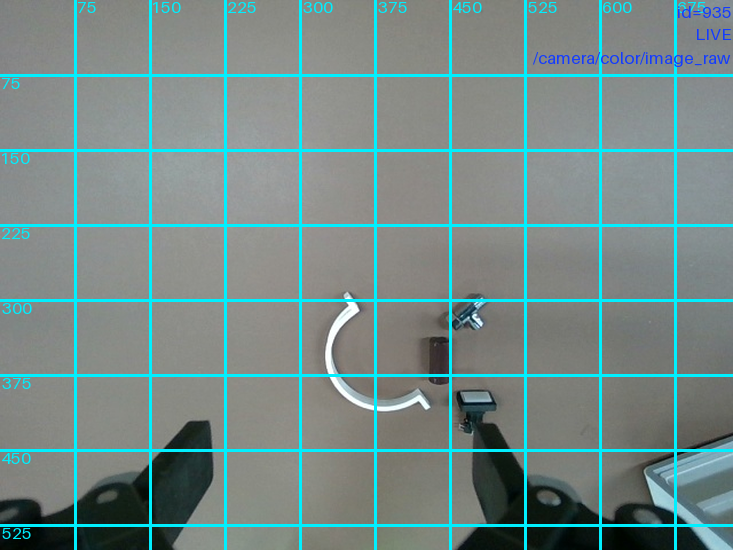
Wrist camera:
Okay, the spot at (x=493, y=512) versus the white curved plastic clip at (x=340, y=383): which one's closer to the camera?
The spot at (x=493, y=512)

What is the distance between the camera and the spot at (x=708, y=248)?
61.8 cm

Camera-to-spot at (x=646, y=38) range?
56.8 cm

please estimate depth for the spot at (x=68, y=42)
55.3 cm

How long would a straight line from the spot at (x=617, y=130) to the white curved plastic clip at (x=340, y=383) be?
50.6 cm

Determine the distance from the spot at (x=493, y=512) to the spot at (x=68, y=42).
69.7 cm

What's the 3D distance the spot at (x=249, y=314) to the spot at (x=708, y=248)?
65.1 cm

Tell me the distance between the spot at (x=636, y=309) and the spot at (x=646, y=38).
36.1 cm

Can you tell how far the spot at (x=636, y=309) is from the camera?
63.1 cm

